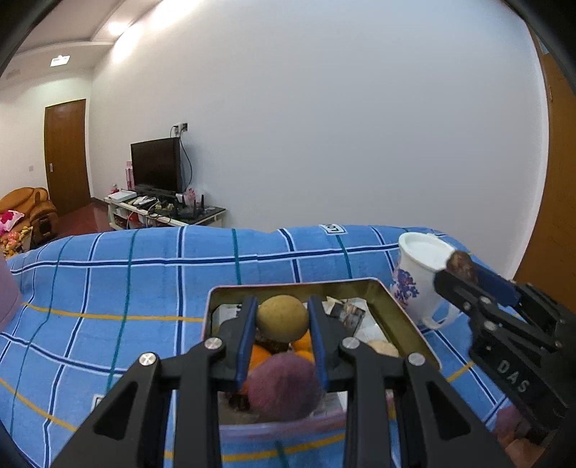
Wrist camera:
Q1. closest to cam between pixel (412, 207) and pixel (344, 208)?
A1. Pixel (412, 207)

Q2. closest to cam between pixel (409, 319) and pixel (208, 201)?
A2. Pixel (409, 319)

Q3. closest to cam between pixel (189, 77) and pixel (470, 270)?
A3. Pixel (470, 270)

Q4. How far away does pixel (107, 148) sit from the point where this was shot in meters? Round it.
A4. Approx. 2.15 metres

